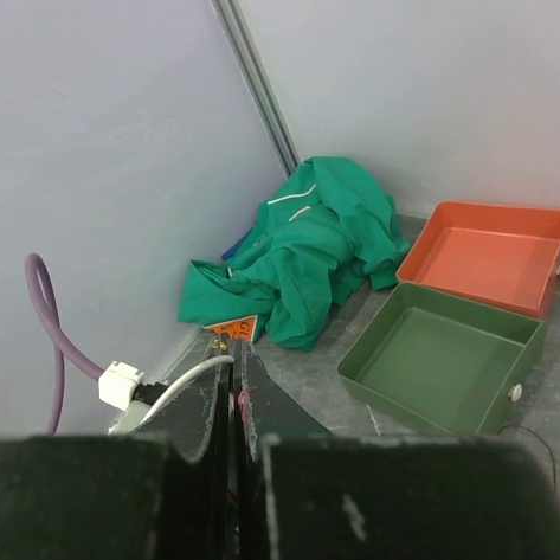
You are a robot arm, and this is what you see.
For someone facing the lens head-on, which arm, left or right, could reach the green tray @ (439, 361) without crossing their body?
left

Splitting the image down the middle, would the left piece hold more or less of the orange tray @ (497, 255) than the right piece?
less

